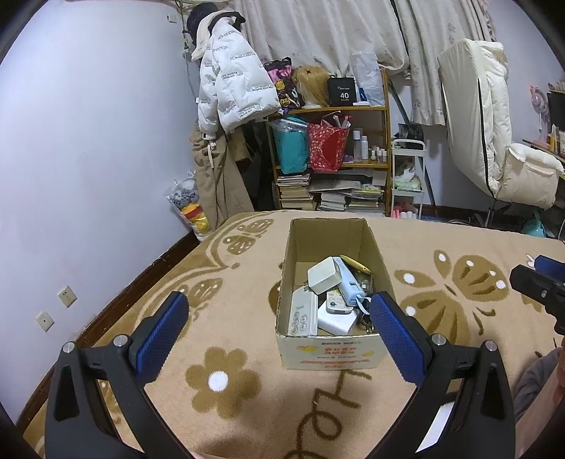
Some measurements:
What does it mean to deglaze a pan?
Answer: Loosening browned bits with liquid
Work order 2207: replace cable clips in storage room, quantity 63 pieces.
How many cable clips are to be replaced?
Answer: The work order calls for 63 cable clips.
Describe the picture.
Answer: A robot gripper faces an open box of mostly white items in a room with a cluttered shelf, hanging clothes and pale curtains behind.
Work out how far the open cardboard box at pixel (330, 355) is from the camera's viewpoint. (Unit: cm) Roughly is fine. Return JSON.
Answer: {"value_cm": 23}
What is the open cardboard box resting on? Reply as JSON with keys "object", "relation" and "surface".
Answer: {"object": "open cardboard box", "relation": "on", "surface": "floral cloth"}
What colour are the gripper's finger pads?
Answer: Blue
